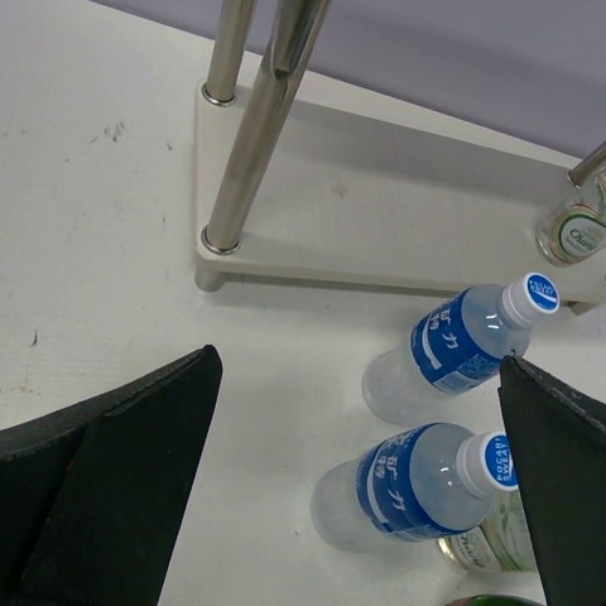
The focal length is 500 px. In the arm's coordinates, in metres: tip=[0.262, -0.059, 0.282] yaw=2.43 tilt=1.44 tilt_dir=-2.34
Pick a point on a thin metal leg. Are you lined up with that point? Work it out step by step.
Thin metal leg: pixel (298, 22)
Going straight down, the gripper lands at: (209, 501)
Error right in the picture ≈ -0.034 m (measured parallel to the ground, though from here the point appears right of the landing spot)
Error up in the picture ≈ 0.169 m
Picture right, in the arm's axes = (cos(yaw), sin(yaw)) = (cos(2.43), sin(2.43)) = (-0.757, 0.653)
Picture up, in the arm's axes = (-sin(yaw), cos(yaw)) = (-0.653, -0.757)
Move = error right × picture right + error up × picture up = -0.034 × (-0.757, 0.653) + 0.169 × (-0.653, -0.757) = (-0.085, -0.150) m
Target = tip + move = (0.262, -0.059) + (-0.085, -0.150) = (0.177, -0.209) m
Distance to move = √((-0.085)² + (-0.150)²) = 0.172 m
Lined up (within 0.02 m)? 0.172 ≥ 0.02, so no
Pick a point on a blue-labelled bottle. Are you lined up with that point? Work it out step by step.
Blue-labelled bottle: pixel (427, 485)
Going straight down, the gripper lands at: (209, 501)
Error right in the picture ≈ 0.088 m
Error up in the picture ≈ -0.007 m (measured parallel to the ground, though from here the point appears above the landing spot)
Picture right, in the arm's axes = (cos(yaw), sin(yaw)) = (cos(2.43), sin(2.43)) = (-0.757, 0.653)
Picture up, in the arm's axes = (-sin(yaw), cos(yaw)) = (-0.653, -0.757)
Move = error right × picture right + error up × picture up = 0.088 × (-0.757, 0.653) + (-0.007) × (-0.653, -0.757) = (-0.062, 0.063) m
Target = tip + move = (0.262, -0.059) + (-0.062, 0.063) = (0.200, 0.004) m
Distance to move = √((-0.062)² + 0.063²) = 0.088 m
Lined up (within 0.02 m)? 0.088 ≥ 0.02, so no
